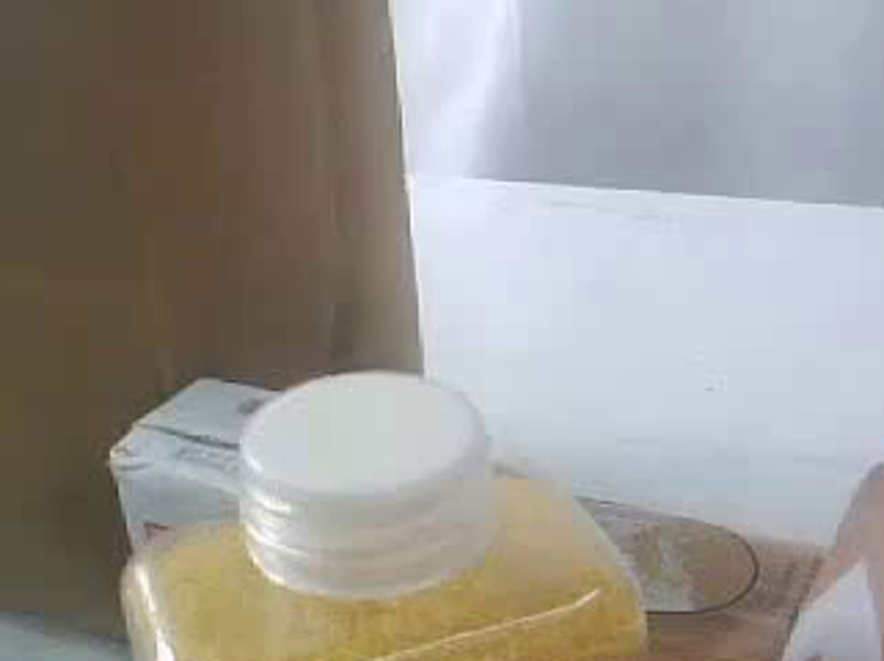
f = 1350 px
To pick up the white cap @ x=370, y=469, how wide is it across? Answer in a sentence.
For the white cap @ x=370, y=469, the width is 3.9 cm.
